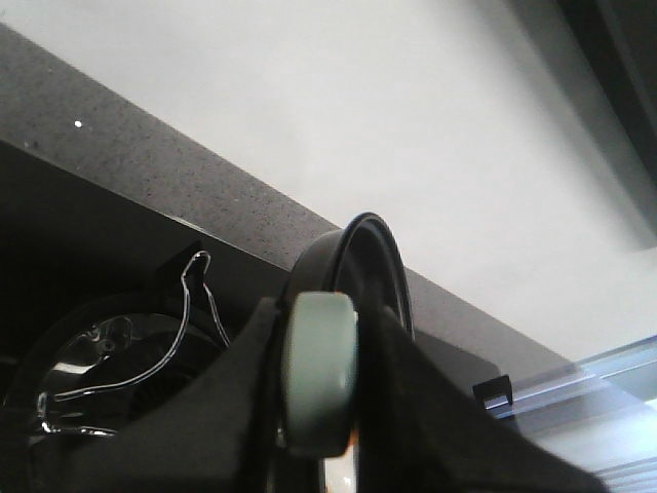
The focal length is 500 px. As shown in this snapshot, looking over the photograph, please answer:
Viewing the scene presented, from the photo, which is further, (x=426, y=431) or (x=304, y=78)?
(x=304, y=78)

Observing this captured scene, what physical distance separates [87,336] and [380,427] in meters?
0.27

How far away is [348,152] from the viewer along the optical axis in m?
0.51

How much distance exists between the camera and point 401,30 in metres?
0.39

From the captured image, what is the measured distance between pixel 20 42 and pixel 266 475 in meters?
0.40

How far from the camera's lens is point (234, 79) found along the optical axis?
421mm

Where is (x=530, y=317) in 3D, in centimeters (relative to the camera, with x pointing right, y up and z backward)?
(36.0, -16.9, -90.9)

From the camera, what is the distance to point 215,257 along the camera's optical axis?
430mm

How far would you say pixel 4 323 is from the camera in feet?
0.92

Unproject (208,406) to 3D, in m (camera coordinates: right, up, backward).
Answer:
(-0.017, -0.026, -0.072)

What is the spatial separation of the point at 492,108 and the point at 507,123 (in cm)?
3.0

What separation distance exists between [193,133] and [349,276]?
275 mm

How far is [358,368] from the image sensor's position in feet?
0.36

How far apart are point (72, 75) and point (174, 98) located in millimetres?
78

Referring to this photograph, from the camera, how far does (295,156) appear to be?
507 mm

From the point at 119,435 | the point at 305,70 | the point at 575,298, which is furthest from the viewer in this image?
the point at 575,298

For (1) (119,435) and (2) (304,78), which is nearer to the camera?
(1) (119,435)

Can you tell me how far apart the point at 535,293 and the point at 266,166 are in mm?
533

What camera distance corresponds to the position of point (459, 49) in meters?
0.41

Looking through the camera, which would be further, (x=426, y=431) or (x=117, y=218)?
(x=117, y=218)

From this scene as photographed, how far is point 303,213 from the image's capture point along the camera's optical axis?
0.57 m

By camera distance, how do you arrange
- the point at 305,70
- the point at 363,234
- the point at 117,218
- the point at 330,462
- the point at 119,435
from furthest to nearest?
the point at 305,70
the point at 117,218
the point at 363,234
the point at 330,462
the point at 119,435

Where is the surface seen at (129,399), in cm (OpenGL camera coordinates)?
(-10.3, -9.0, -26.2)
